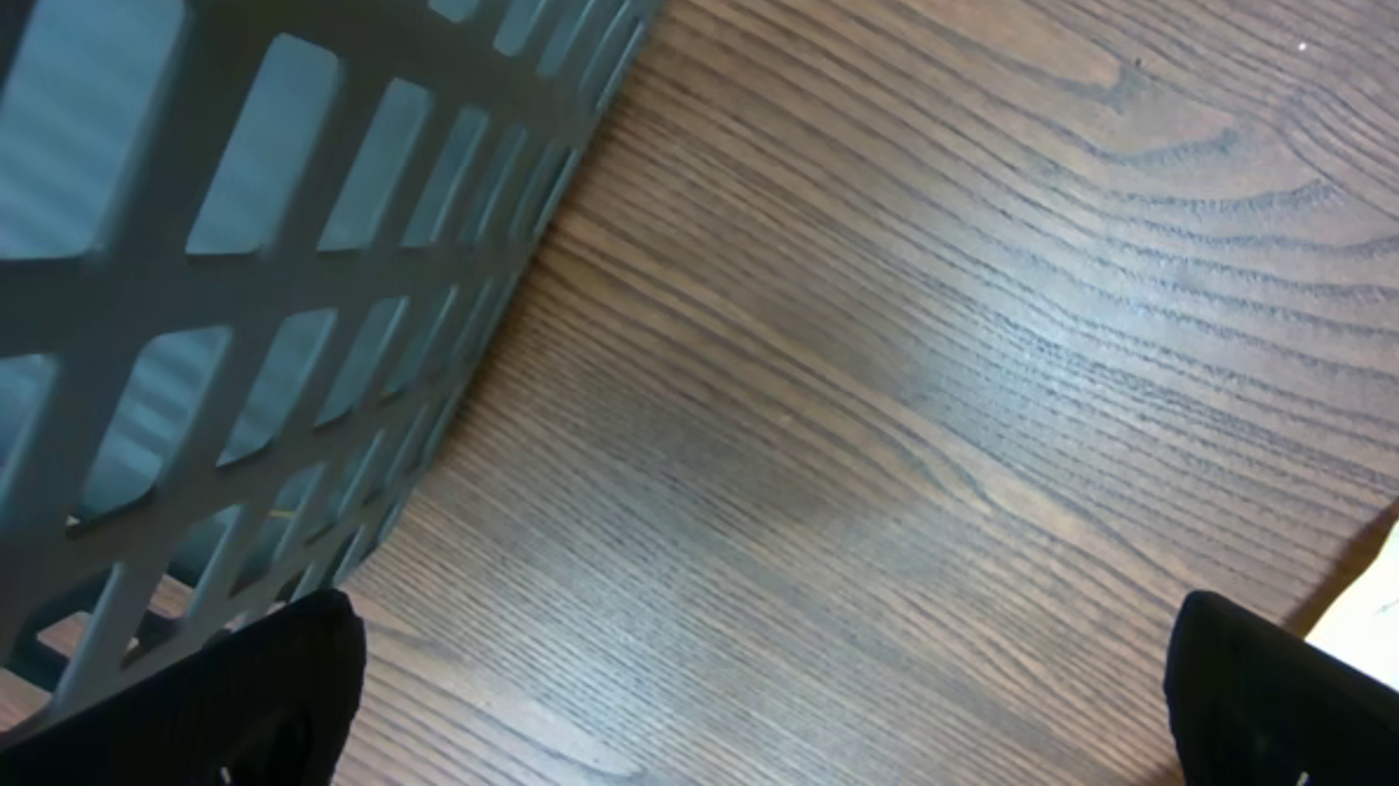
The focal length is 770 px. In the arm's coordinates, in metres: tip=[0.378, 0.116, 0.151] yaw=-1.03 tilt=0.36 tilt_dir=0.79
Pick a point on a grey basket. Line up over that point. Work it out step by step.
Grey basket: pixel (226, 285)
Spot straight below the gripper: (797, 417)
Error right in the image ≈ -0.064 m
Error up in the image ≈ 0.043 m
Image right, in the arm's axes = (cos(yaw), sin(yaw)) = (cos(-1.03), sin(-1.03)) = (0.515, -0.857)
Image up, in the arm's axes = (-sin(yaw), cos(yaw)) = (0.857, 0.515)
Move = error right × image right + error up × image up = -0.064 × (0.515, -0.857) + 0.043 × (0.857, 0.515) = (0.004, 0.077) m
Target = tip + move = (0.378, 0.116) + (0.004, 0.077) = (0.382, 0.193) m
Distance to move = √(0.004² + 0.077²) = 0.077 m
Lined up before moving (within 0.02 m)? 0.077 ≥ 0.02, so no
